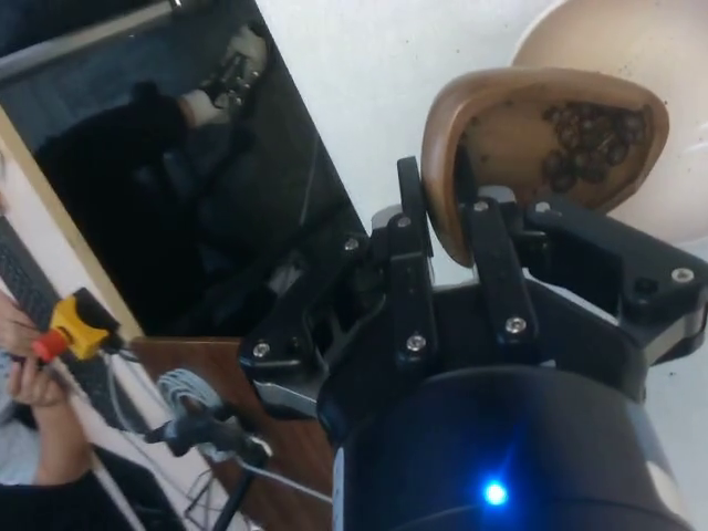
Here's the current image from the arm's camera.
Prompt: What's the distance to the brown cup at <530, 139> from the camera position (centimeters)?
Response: Around 23.9 centimeters.

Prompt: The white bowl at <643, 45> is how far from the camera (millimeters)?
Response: Depth: 311 millimeters.

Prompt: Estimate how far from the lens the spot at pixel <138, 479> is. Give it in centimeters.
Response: The depth is 131.6 centimeters.

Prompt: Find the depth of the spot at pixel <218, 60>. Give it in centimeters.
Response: Approximately 148.7 centimeters.

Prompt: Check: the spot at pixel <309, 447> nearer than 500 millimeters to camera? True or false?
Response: false

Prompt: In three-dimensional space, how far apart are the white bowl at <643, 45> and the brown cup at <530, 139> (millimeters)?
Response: Looks like 116 millimeters.

